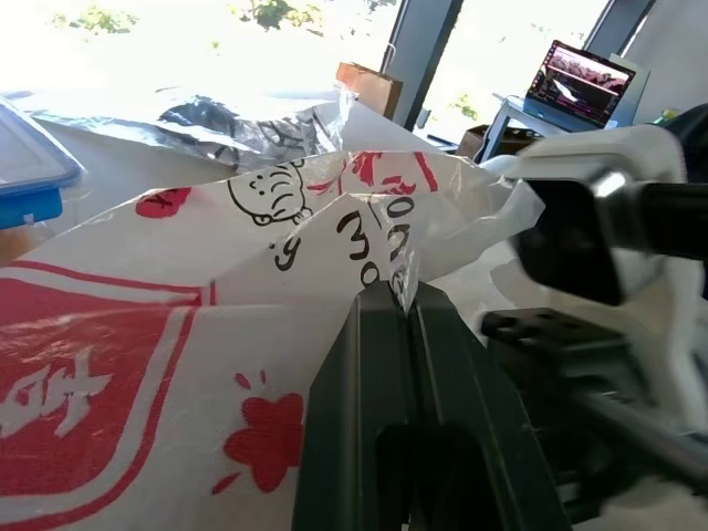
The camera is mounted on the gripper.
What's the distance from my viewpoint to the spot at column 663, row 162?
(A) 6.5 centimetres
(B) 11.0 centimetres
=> B
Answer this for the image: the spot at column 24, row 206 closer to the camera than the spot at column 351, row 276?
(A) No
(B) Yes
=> A
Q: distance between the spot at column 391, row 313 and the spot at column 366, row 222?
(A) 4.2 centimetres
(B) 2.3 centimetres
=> A
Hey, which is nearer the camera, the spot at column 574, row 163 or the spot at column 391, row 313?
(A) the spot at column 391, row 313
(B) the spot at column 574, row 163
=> A
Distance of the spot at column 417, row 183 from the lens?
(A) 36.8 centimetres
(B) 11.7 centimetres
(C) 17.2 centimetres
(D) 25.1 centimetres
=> B
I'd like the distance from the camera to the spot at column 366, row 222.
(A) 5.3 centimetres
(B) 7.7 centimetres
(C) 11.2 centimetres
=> C
